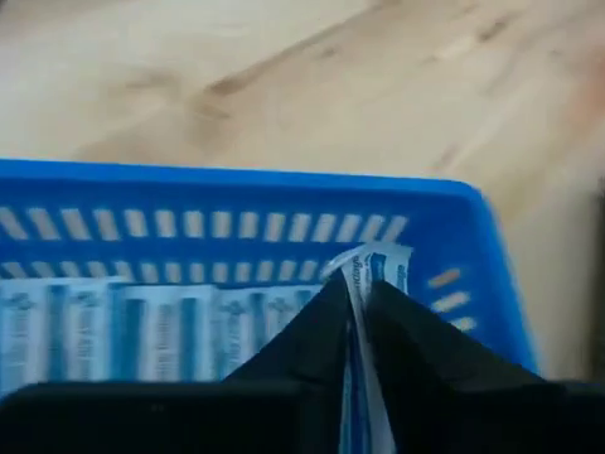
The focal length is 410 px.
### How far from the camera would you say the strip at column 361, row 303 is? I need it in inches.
4.1

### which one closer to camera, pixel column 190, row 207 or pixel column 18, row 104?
pixel column 190, row 207

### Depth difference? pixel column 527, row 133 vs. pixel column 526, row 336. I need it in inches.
4.5

